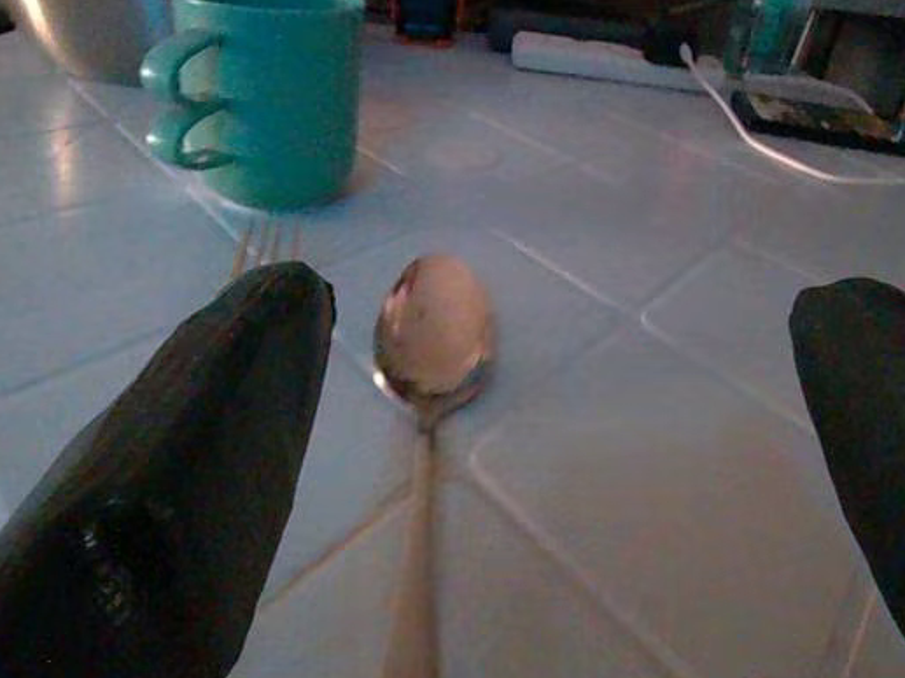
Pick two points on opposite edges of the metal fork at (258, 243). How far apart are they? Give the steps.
Actual size ~ 2.7 cm
Edge pixels: (236, 250), (299, 232)
Size in pixels = sqrt((299 - 236)**2 + (250 - 232)**2) = 66 px
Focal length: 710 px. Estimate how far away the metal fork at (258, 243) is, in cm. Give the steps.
Depth = focal length * actual size / size in pixels = 710 * 2.7 / 66 = 29.0 cm
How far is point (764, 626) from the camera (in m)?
0.164
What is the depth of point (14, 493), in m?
0.176
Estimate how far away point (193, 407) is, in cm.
6.5
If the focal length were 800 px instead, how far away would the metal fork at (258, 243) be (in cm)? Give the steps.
Depth = focal length * actual size / size in pixels = 800 * 2.7 / 66 = 32.7 cm
